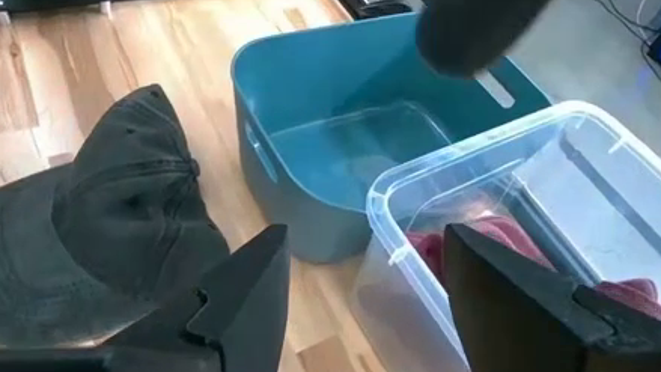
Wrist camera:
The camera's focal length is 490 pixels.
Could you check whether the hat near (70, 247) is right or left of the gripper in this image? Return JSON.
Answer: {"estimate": "left"}
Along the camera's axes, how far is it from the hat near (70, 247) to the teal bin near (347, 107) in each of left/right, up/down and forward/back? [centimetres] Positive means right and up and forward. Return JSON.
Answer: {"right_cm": 20.7, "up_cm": 12.2, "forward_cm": 19.9}
